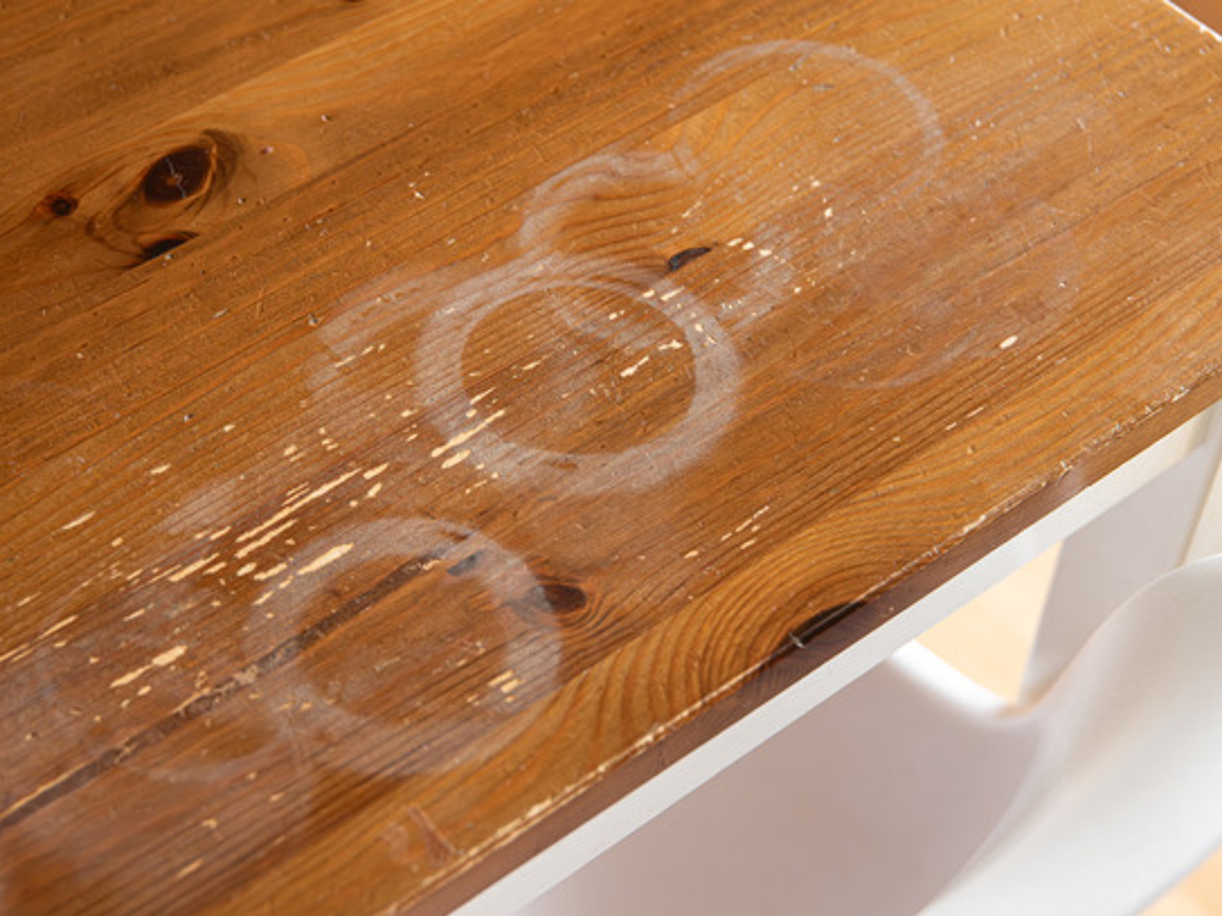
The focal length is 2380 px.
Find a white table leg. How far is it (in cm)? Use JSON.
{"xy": [1175, 512], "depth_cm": 64.4}
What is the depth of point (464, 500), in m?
0.539
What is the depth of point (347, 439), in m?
0.549
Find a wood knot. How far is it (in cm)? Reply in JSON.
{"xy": [192, 169], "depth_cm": 60.2}
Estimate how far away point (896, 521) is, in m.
0.532
